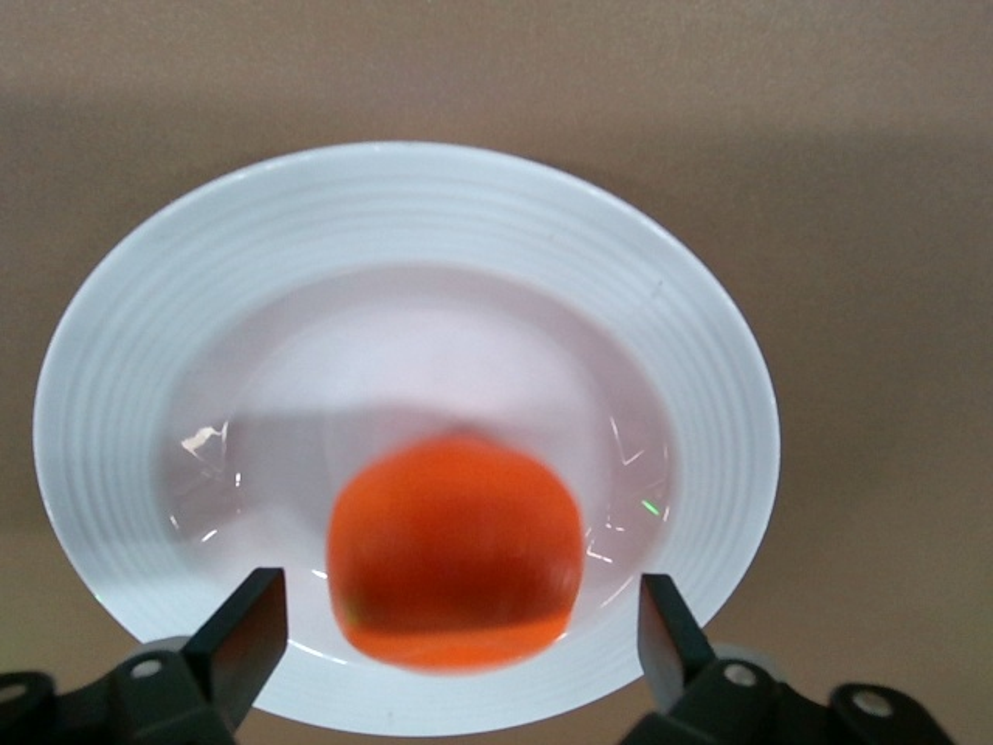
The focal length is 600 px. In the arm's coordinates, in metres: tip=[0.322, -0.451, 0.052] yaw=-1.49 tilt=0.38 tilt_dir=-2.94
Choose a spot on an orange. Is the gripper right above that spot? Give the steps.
Orange: pixel (456, 551)
Spot straight below the gripper: (463, 603)
Error right in the picture ≈ -0.002 m
Error up in the picture ≈ 0.012 m
Picture right, in the arm's axes = (cos(yaw), sin(yaw)) = (cos(-1.49), sin(-1.49)) = (0.081, -0.997)
Picture up, in the arm's axes = (-sin(yaw), cos(yaw)) = (0.997, 0.081)
Move = error right × picture right + error up × picture up = -0.002 × (0.081, -0.997) + 0.012 × (0.997, 0.081) = (0.012, 0.003) m
Target = tip + move = (0.322, -0.451) + (0.012, 0.003) = (0.334, -0.448) m
Length of the move = √(0.012² + 0.003²) = 0.012 m
Lined up (within 0.02 m)? 0.012 < 0.02, so yes
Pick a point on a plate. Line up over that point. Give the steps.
Plate: pixel (404, 202)
Spot straight below the gripper: (463, 603)
Error right in the picture ≈ -0.010 m
Error up in the picture ≈ 0.103 m
Picture right, in the arm's axes = (cos(yaw), sin(yaw)) = (cos(-1.49), sin(-1.49)) = (0.081, -0.997)
Picture up, in the arm's axes = (-sin(yaw), cos(yaw)) = (0.997, 0.081)
Move = error right × picture right + error up × picture up = -0.010 × (0.081, -0.997) + 0.103 × (0.997, 0.081) = (0.102, 0.018) m
Target = tip + move = (0.322, -0.451) + (0.102, 0.018) = (0.424, -0.433) m
Length of the move = √(0.102² + 0.018²) = 0.104 m
Lined up before moving (within 0.02 m)? 0.104 ≥ 0.02, so no
